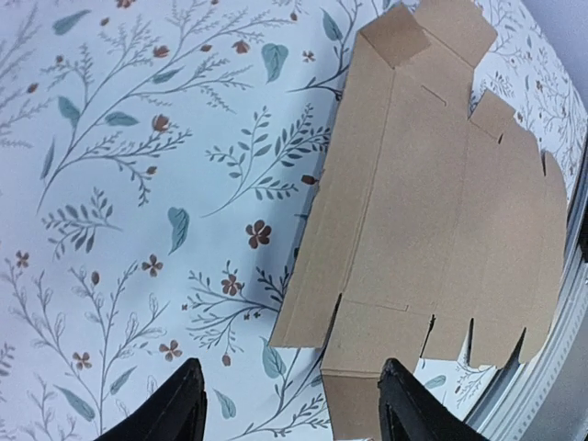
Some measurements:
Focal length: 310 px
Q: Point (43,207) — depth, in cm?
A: 15.5cm.
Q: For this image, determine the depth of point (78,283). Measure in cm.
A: Looks like 16.0cm.
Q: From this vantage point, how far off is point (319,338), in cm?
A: Point (319,338) sits about 18.9cm away.
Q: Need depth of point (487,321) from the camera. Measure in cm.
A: It's roughly 24.6cm from the lens.
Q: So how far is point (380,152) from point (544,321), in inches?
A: Looks like 11.9in.
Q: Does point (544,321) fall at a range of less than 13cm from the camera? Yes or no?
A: No
